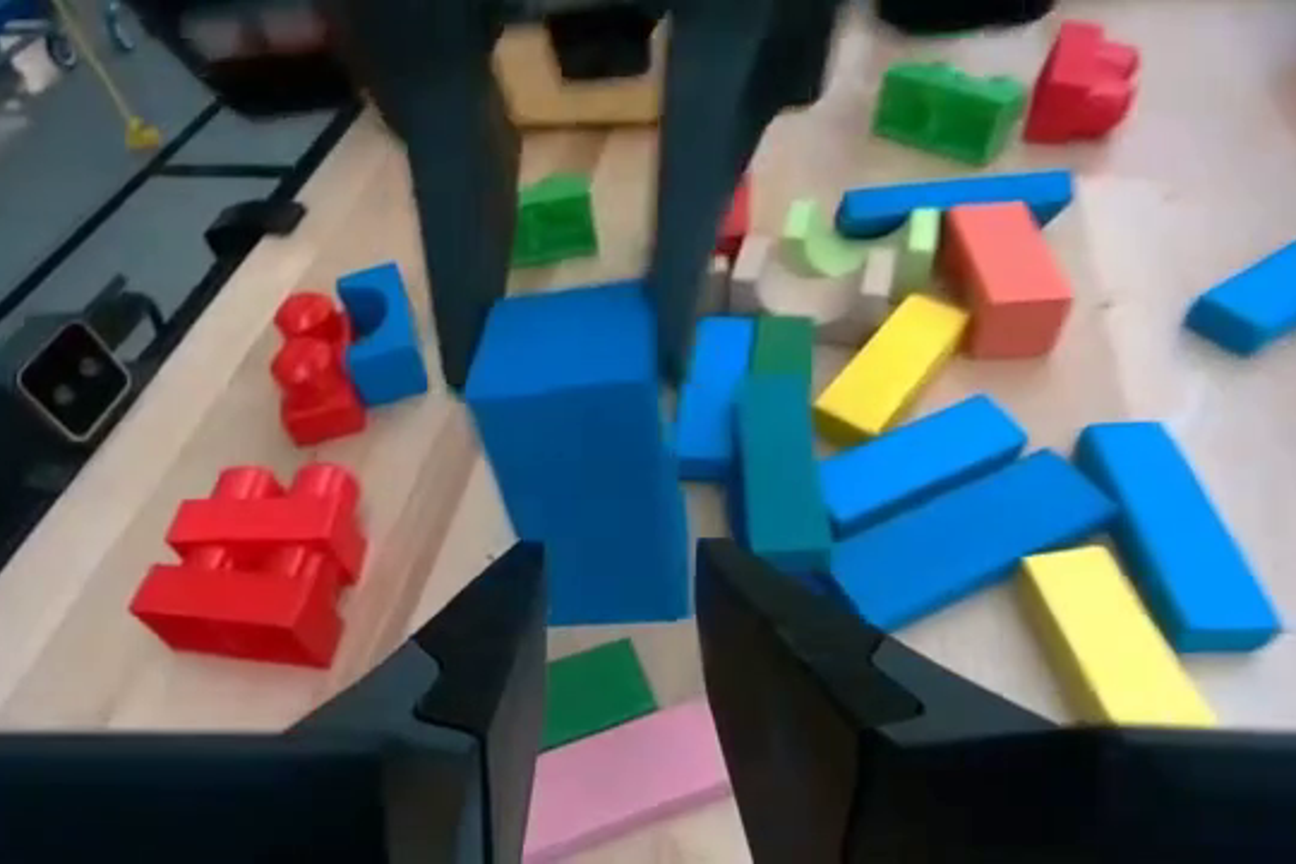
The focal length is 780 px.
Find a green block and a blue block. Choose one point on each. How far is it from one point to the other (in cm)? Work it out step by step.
Green block: at (598, 685), depth: about 23.3 cm
Blue block: at (1184, 562), depth: about 22.6 cm
Gap in the image plane: about 17.5 cm
Depth gap = 23.3 - 22.6 = 0.7 cm
Total distance = sqrt(gap in the image plane^2 + depth gap^2) = sqrt(17.5^2 + 0.7^2) = 17.5 cm
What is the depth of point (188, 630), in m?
0.262
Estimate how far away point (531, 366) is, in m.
0.124
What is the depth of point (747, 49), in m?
0.124
